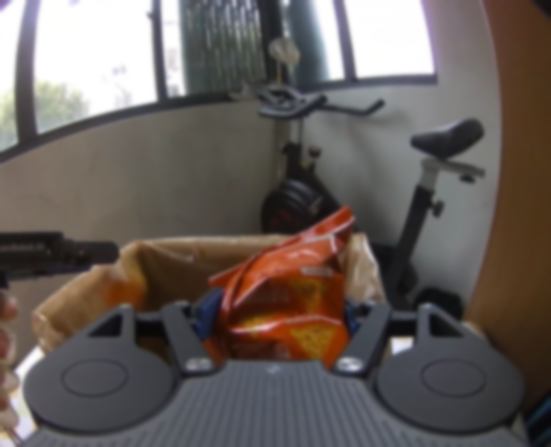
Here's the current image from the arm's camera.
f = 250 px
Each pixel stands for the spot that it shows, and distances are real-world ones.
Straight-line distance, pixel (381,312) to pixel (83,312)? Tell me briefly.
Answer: I'd say 0.273 m.
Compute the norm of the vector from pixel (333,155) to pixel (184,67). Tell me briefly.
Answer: My estimate is 0.944 m.
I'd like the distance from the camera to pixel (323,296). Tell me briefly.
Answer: The camera is 0.111 m from pixel (323,296).
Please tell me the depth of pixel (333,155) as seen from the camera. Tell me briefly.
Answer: The depth is 1.206 m.
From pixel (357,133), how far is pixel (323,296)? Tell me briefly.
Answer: They're about 1.103 m apart.
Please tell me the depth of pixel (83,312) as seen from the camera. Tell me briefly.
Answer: I'd estimate 0.205 m.
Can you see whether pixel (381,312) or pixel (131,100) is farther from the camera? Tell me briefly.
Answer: I think pixel (131,100).
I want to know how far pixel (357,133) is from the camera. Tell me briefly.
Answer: Close to 1.055 m.
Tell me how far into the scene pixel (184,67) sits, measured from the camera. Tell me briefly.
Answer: 1.156 m or so.
